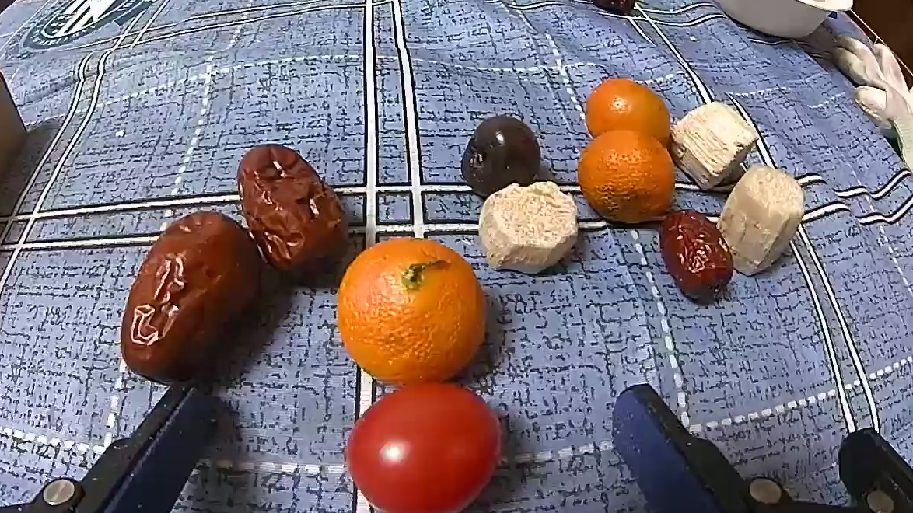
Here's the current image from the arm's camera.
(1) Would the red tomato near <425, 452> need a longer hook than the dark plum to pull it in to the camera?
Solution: no
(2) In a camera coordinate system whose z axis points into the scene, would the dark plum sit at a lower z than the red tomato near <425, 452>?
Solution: no
